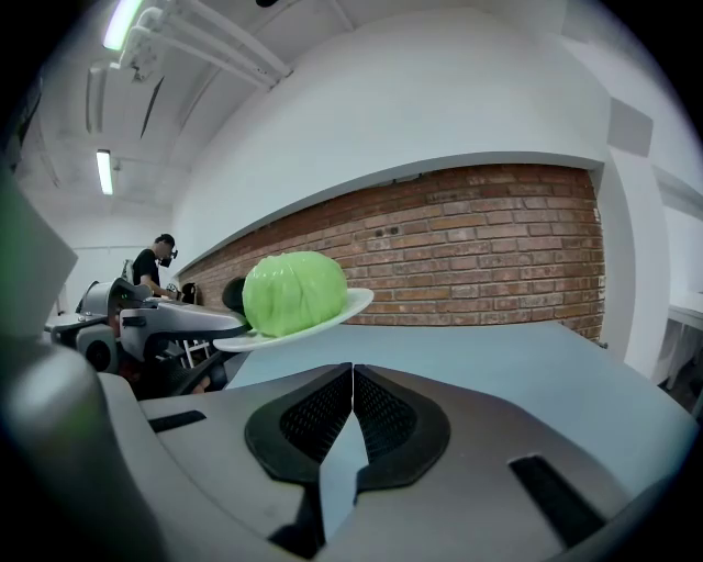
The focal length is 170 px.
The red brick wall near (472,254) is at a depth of 57.5 cm.
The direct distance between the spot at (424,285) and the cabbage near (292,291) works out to 65.9 cm.
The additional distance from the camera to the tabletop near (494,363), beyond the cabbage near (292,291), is 21.8 cm.
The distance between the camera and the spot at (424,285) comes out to 67.0 cm.
